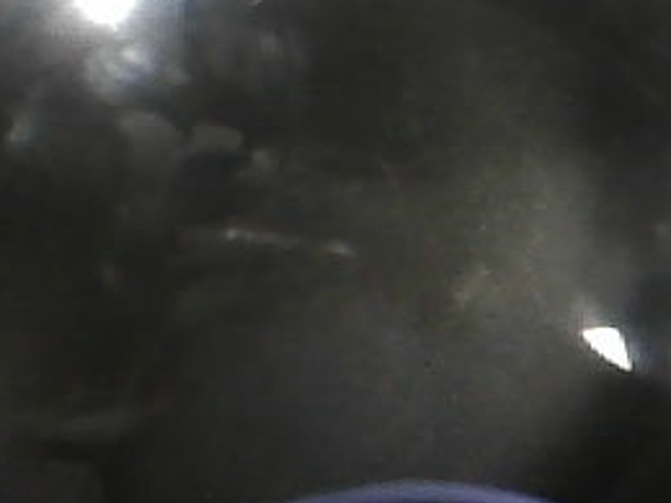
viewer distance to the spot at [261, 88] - 7.7 in
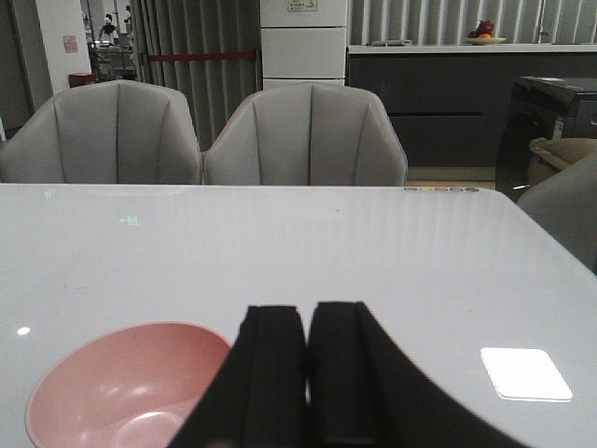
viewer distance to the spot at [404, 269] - 22.6 in
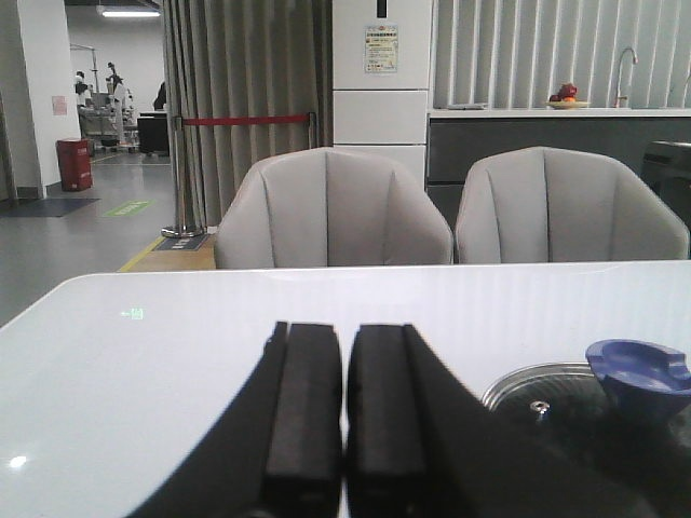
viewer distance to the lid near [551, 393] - 13.7 in
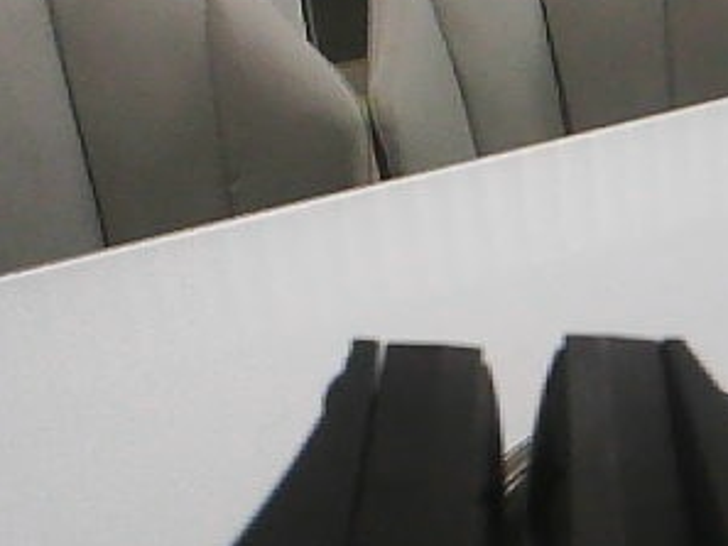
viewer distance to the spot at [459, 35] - 49.4 in
